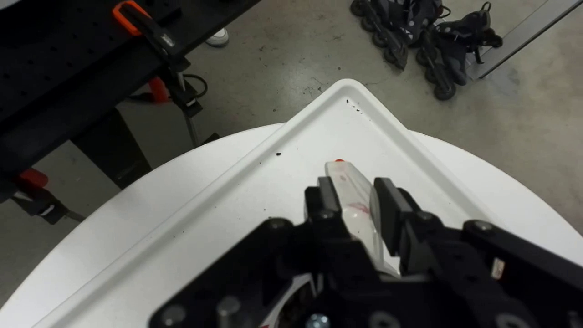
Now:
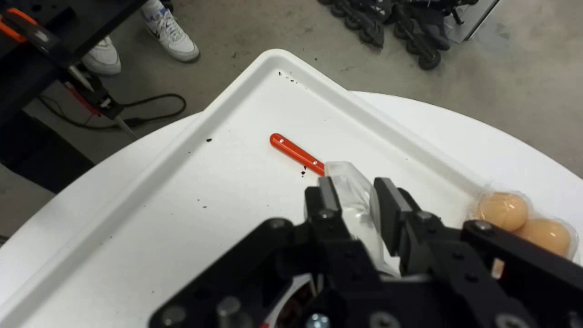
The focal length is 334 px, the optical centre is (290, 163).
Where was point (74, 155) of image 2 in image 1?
[124, 134]
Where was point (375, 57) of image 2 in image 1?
[395, 77]
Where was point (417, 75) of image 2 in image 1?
[431, 103]
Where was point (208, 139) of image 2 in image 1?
[278, 153]
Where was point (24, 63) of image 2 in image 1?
[133, 56]
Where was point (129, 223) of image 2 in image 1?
[198, 221]
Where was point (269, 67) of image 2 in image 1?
[340, 94]
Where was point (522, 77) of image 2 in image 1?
[524, 123]
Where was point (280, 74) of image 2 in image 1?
[348, 102]
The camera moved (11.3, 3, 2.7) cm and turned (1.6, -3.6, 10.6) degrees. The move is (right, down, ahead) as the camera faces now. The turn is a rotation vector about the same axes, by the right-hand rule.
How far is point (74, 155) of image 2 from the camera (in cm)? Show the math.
Match in image 1: (124, 134)
Lens distortion: small
Corrected for the turn = (124, 134) rotated by (-1.6, 3.6, -10.6) degrees = (148, 172)
Parallax in x = 148 - 74 = 74 px
Pixels from centre = 148 - 290 = -142 px
Depth = (focal length × move right - pixels from centre × move ahead) / parallax = (334 × 11.3 - (-142) × 2.7) / 74 = (3774.2 - (-383.4)) / 74 = 4157.6 / 74 = 56.2 cm
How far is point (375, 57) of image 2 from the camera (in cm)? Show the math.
Match in image 1: (395, 77)
Lens distortion: small
Corrected for the turn = (395, 77) rotated by (-1.6, 3.6, -10.6) degrees = (400, 65)
Parallax in x = 400 - 375 = 25 px
Pixels from centre = 400 - 290 = 110 px
Depth = (focal length × move right - pixels from centre × move ahead) / parallax = (334 × 11.3 - 110 × 2.7) / 25 = (3774.2 - 297) / 25 = 3477.2 / 25 = 139.1 cm
